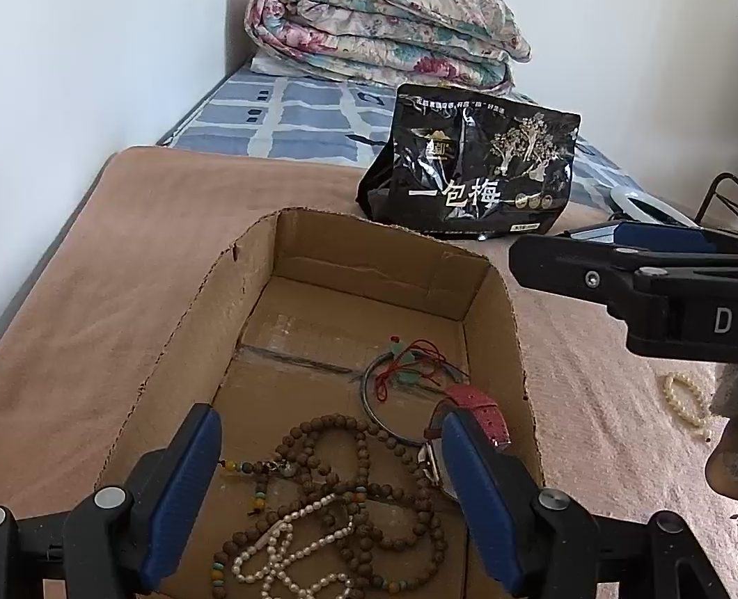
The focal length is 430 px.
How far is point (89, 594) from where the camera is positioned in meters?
0.043

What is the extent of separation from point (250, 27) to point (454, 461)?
3.444 ft

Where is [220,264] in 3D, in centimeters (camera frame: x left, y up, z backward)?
(8.4, 2.0, -23.5)

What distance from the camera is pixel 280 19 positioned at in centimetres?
86.0

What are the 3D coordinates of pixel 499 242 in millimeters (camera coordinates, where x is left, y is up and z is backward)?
(-143, 62, -451)

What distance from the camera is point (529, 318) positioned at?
0.358 metres

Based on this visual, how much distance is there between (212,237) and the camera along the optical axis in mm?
359

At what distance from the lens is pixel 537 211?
0.452m

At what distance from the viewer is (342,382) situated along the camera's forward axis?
261 mm

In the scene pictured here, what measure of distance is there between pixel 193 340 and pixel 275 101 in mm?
712

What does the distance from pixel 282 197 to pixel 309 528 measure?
334 mm

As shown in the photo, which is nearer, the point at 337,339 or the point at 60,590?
the point at 60,590

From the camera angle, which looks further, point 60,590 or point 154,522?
point 60,590

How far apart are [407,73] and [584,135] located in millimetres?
1052

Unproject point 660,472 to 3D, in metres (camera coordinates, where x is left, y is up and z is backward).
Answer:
(-0.222, -0.126, -0.248)

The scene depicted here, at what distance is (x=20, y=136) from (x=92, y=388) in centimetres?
21.5

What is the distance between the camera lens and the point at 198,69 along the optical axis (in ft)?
2.283

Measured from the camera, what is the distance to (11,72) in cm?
20.2

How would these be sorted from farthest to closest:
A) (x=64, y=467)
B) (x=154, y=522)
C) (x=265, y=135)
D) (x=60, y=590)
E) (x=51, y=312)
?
1. (x=265, y=135)
2. (x=51, y=312)
3. (x=64, y=467)
4. (x=60, y=590)
5. (x=154, y=522)

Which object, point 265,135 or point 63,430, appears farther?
point 265,135

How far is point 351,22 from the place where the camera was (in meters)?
0.893

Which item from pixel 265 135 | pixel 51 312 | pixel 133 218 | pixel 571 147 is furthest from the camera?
pixel 265 135

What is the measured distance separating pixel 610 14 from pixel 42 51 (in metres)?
1.886
